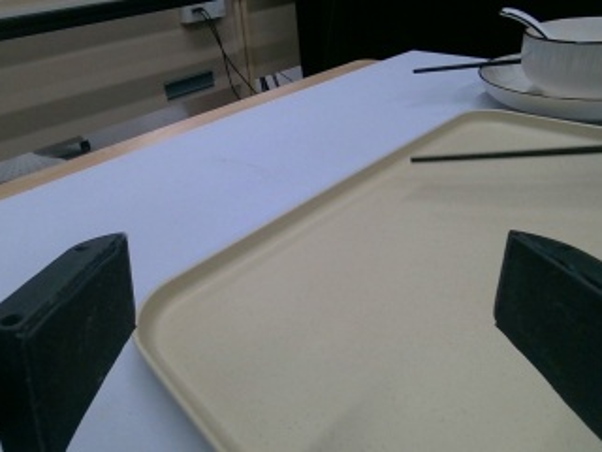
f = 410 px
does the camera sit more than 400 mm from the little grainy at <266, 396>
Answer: no
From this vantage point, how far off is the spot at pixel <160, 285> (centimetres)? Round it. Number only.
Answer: 22
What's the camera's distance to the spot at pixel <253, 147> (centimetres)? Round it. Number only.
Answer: 39
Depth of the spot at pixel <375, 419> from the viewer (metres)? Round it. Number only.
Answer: 0.16
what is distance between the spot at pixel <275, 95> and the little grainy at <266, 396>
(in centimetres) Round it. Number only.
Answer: 47
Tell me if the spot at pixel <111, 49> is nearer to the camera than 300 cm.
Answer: yes
